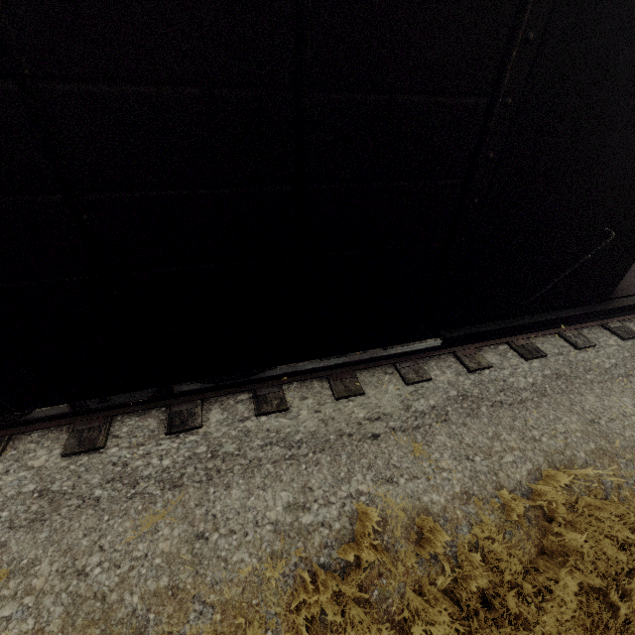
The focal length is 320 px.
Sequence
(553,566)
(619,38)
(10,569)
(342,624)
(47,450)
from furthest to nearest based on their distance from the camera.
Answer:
(47,450), (553,566), (10,569), (342,624), (619,38)

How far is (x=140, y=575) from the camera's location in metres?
2.78

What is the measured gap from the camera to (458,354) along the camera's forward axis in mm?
4895

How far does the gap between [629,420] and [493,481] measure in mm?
2383

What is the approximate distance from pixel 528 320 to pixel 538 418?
1.57 m

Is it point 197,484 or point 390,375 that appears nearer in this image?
point 197,484

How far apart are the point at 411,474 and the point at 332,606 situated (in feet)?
4.77

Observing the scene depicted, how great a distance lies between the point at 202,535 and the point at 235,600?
606 mm

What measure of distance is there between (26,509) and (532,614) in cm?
482

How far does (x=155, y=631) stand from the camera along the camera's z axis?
103 inches

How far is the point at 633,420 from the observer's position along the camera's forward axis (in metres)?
4.30

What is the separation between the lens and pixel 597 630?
9.14 feet

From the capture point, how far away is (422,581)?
9.89 ft

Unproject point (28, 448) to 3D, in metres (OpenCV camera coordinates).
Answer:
(-3.18, 1.45, 3.50)

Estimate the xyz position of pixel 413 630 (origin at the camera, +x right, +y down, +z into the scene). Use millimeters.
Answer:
(782, 2557, 2594)

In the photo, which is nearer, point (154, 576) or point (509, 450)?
point (154, 576)

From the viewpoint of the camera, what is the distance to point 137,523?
3098mm

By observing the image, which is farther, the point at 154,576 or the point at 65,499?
the point at 65,499

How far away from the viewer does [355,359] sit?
4469 mm

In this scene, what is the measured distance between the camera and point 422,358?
16.0ft

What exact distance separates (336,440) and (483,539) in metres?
1.79

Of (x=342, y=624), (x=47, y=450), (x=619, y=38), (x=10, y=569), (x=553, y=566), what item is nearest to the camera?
(x=619, y=38)

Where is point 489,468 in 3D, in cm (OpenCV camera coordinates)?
(200, 176, 368)
